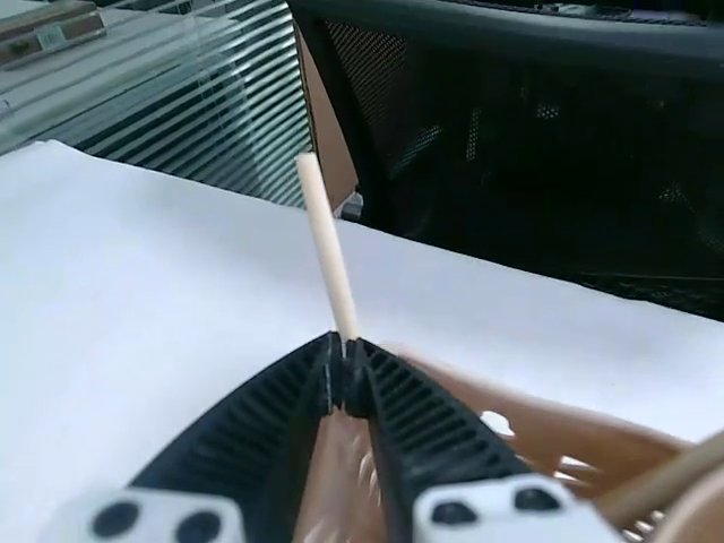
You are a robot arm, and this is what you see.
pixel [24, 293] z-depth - 37.4 cm
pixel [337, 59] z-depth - 51.4 cm
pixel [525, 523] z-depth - 7.1 cm
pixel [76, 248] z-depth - 40.9 cm
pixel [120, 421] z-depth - 29.8 cm
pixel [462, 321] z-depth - 34.6 cm
